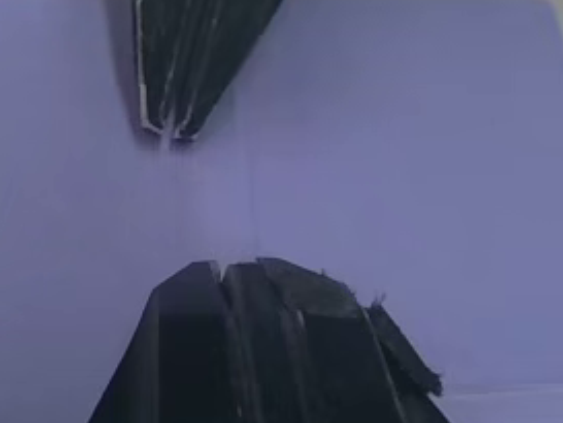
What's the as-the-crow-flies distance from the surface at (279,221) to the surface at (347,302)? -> 2.7 centimetres
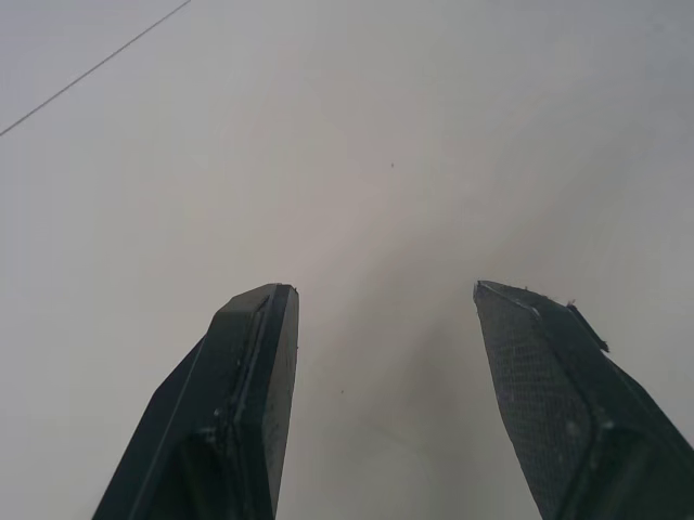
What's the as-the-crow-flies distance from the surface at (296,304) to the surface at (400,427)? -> 4.2 centimetres
